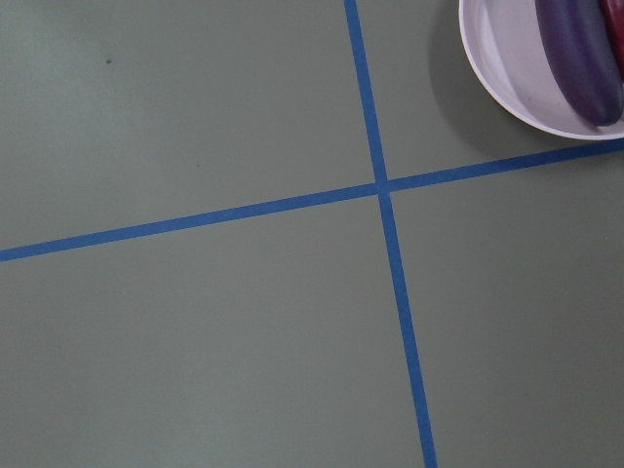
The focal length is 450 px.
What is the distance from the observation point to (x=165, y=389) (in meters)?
0.393

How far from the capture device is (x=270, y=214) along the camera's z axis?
387mm

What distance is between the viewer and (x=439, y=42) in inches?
14.81

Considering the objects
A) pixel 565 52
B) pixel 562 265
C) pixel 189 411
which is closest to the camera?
pixel 565 52

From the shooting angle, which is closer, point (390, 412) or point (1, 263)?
point (390, 412)

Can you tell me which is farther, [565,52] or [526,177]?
[526,177]

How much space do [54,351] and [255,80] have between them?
29.9 centimetres

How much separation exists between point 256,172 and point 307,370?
174 mm

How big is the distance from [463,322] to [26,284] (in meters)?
0.383

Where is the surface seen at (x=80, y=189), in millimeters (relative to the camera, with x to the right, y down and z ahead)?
(-206, -41, 403)

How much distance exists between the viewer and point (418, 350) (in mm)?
373

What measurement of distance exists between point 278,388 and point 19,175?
301 millimetres

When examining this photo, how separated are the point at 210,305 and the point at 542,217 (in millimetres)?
285

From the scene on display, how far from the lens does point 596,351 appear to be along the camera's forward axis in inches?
14.14

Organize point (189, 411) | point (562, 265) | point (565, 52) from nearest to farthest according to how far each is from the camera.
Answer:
point (565, 52) → point (562, 265) → point (189, 411)

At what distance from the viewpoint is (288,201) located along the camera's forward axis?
38.6 centimetres

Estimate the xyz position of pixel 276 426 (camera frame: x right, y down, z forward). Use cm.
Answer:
(-3.0, 16.1, 38.3)

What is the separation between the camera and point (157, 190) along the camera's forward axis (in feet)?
1.301

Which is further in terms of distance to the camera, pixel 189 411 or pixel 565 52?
pixel 189 411

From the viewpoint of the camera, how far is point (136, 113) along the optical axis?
400 mm

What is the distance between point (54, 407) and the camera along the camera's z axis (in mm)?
402

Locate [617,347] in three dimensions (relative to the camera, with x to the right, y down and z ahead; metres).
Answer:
(0.243, 0.089, 0.358)

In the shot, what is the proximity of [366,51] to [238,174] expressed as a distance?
150 mm
